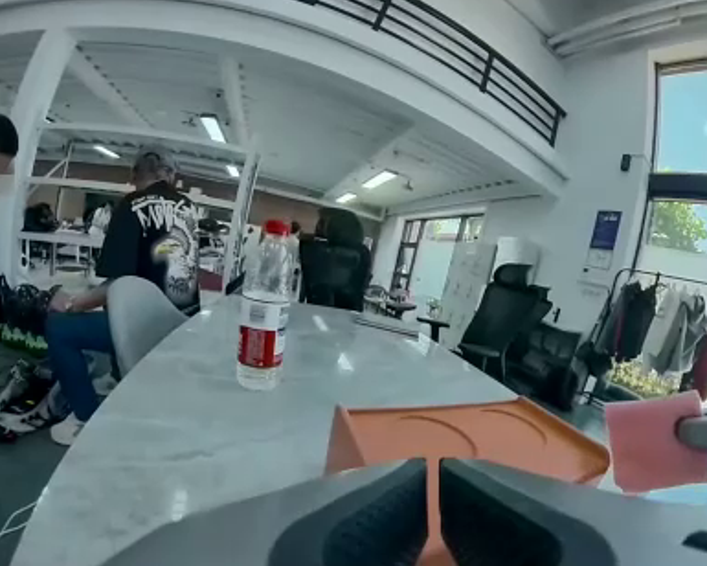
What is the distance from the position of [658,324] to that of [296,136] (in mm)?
4874

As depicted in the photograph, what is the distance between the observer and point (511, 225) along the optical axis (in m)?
3.511

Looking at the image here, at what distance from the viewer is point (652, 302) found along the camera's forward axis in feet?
5.208

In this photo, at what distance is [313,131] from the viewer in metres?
3.698

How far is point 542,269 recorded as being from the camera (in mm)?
2917

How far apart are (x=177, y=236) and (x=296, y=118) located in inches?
119.13

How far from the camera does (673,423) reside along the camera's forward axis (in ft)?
0.415

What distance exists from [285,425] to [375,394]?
0.539ft

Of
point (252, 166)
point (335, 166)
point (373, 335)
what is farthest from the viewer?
point (335, 166)

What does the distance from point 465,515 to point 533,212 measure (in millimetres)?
4033

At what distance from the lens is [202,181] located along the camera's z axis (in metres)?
4.987

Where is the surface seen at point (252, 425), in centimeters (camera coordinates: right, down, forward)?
(-12.2, 15.6, 29.5)

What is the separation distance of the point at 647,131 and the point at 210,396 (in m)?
4.100

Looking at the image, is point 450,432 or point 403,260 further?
point 403,260

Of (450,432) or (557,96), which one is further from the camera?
(557,96)

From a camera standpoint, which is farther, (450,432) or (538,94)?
(538,94)

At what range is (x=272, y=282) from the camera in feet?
1.210

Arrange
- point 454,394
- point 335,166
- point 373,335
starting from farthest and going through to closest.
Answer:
point 335,166
point 373,335
point 454,394

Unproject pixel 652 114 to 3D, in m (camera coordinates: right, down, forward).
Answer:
(3.224, -2.195, 1.842)

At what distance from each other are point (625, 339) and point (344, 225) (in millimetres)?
2603

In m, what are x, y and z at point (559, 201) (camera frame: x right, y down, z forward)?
(2.486, -1.132, 2.840)

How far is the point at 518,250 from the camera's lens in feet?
9.747

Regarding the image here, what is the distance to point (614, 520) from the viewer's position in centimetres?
3.1
